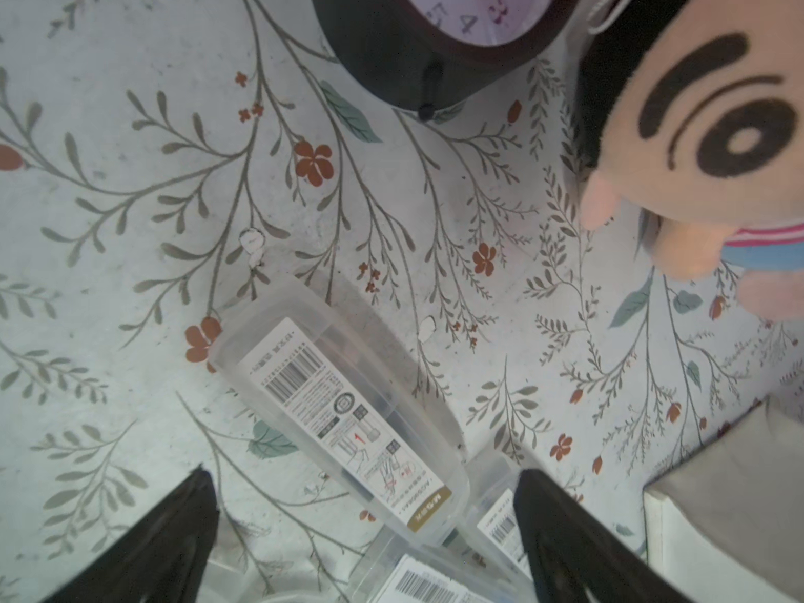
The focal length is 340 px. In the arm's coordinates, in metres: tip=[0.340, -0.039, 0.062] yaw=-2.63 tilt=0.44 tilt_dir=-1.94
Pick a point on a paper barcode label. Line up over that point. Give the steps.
Paper barcode label: pixel (284, 364)
Going straight down, the gripper lands at: (337, 406)
Offset right in the image ~ -0.020 m
Offset up in the image ~ 0.018 m
Image right, in the arm's axes = (cos(yaw), sin(yaw)) = (cos(-2.63), sin(-2.63)) = (-0.872, -0.490)
Image up, in the arm's axes = (-sin(yaw), cos(yaw)) = (0.490, -0.872)
Move = offset right * image right + offset up * image up = -0.020 * (-0.872, -0.490) + 0.018 * (0.490, -0.872) = (0.026, -0.006) m
New position = tip + move = (0.340, -0.039) + (0.026, -0.006) = (0.366, -0.045) m
Distance to move = sqrt(0.026**2 + (-0.006)**2) = 0.027 m
Already lined up (within 0.02 m)? 0.027 >= 0.02, so no
